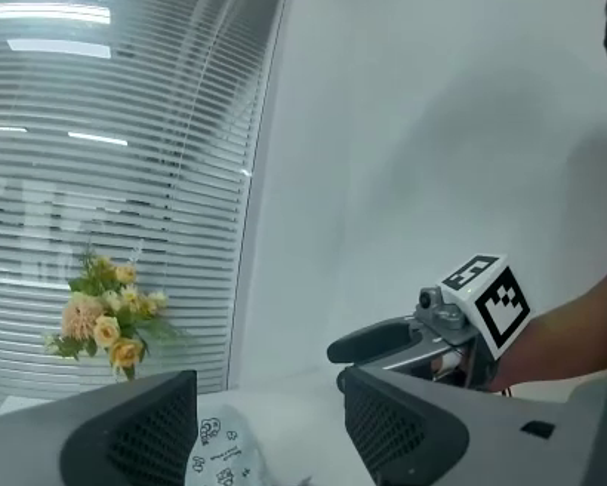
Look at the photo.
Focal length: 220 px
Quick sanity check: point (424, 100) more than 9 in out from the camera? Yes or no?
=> yes
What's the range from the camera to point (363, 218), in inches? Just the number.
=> 24.1
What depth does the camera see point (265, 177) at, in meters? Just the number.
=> 0.524
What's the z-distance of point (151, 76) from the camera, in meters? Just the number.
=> 0.363
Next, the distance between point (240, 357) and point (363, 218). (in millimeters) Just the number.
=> 490
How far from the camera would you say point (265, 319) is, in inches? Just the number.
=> 20.8
